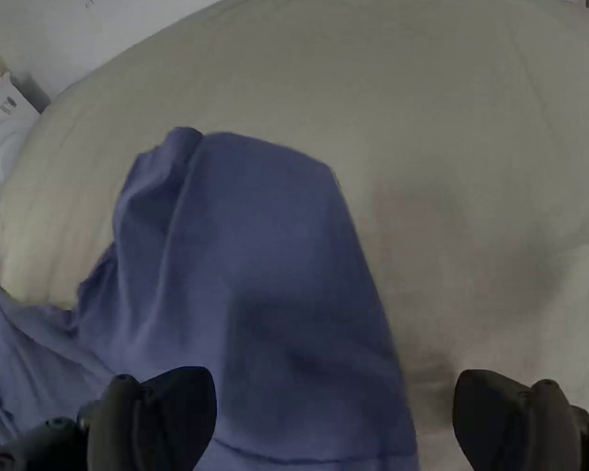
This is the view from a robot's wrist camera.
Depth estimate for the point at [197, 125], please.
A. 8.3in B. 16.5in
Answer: A
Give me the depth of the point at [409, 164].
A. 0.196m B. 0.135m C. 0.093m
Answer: B
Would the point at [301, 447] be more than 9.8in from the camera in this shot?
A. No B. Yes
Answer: A
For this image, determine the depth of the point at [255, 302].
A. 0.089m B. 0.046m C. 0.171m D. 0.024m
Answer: C
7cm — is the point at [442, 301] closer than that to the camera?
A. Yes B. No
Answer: B
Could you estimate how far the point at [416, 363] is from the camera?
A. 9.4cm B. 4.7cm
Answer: A
